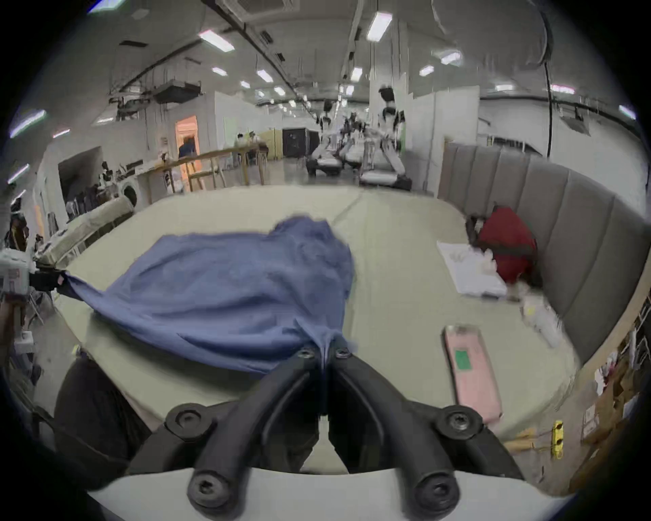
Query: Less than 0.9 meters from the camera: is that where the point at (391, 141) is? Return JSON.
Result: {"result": false}
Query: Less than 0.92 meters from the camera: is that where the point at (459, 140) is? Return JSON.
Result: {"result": false}
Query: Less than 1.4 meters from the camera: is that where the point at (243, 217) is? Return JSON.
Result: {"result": true}
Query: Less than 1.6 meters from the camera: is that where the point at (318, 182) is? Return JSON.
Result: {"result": false}
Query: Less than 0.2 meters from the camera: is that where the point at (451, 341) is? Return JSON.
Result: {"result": false}
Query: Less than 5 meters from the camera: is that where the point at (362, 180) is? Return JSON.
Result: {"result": true}
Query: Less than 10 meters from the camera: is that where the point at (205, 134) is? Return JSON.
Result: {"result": true}
